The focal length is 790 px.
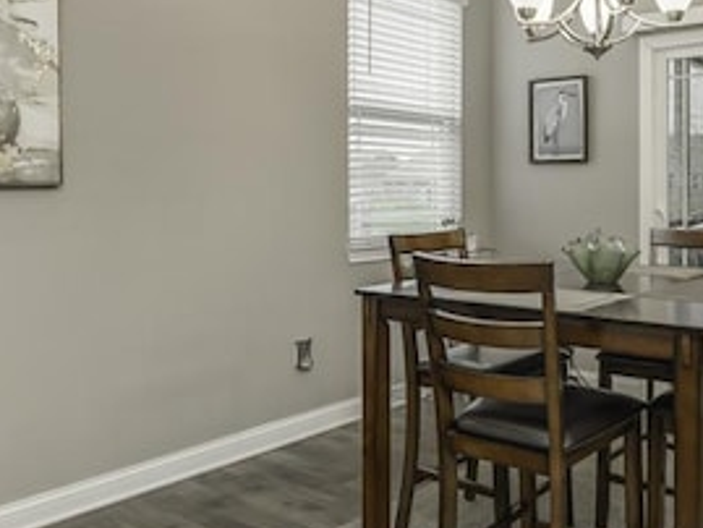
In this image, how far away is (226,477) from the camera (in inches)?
143

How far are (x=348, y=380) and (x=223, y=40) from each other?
180 centimetres

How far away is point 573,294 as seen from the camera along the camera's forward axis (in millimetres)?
2259

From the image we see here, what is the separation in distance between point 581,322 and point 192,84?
2335 millimetres

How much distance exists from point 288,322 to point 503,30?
235cm

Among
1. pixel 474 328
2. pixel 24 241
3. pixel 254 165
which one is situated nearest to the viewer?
pixel 474 328

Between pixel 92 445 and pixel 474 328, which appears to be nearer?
pixel 474 328

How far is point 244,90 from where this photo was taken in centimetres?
384

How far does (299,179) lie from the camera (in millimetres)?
4083

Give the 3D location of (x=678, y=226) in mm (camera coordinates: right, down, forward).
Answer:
(1839, -213, 4192)

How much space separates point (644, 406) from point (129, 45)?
2498 millimetres

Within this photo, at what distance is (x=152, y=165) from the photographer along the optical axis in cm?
356

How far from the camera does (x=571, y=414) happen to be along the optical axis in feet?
6.64

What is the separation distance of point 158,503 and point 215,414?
1.66 feet

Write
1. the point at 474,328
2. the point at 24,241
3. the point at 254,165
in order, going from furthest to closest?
the point at 254,165 → the point at 24,241 → the point at 474,328

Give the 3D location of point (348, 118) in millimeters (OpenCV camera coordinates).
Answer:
(14, -766, 4272)

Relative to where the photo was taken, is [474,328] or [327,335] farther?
[327,335]

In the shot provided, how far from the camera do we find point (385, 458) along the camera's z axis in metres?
2.43

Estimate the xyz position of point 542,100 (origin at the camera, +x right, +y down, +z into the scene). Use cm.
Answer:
(118, -101, 473)

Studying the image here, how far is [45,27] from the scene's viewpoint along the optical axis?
3198 mm

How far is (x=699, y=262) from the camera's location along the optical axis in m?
3.99

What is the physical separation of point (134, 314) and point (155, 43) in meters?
1.12
